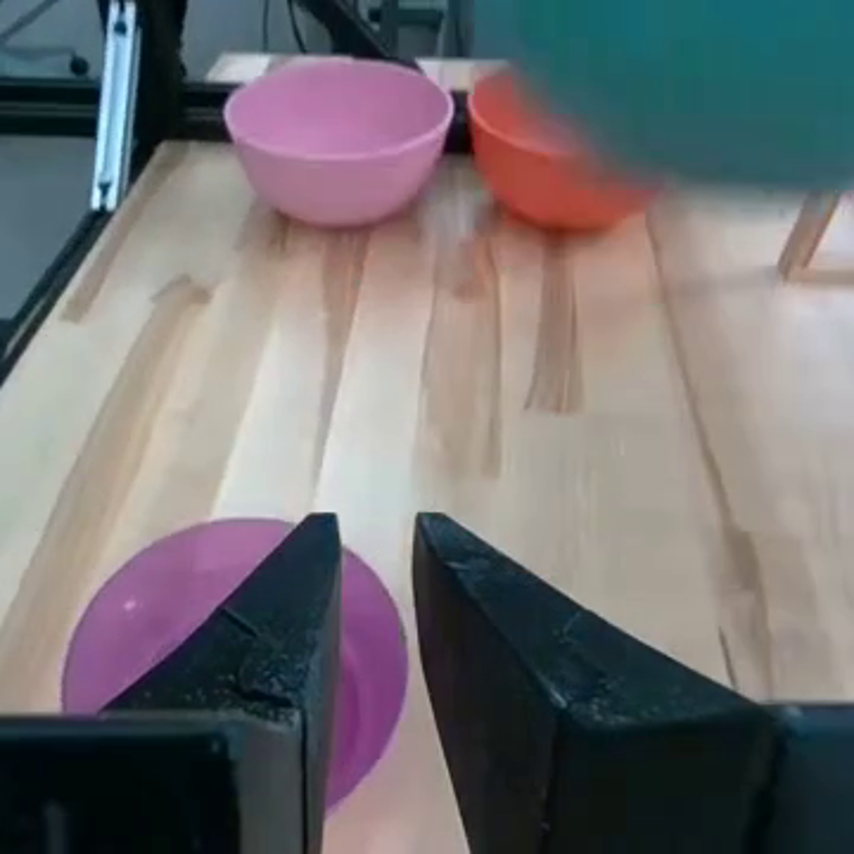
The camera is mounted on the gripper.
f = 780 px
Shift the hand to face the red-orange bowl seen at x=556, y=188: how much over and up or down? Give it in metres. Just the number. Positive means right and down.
0.136, -0.024
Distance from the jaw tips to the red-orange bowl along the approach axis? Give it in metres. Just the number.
0.399
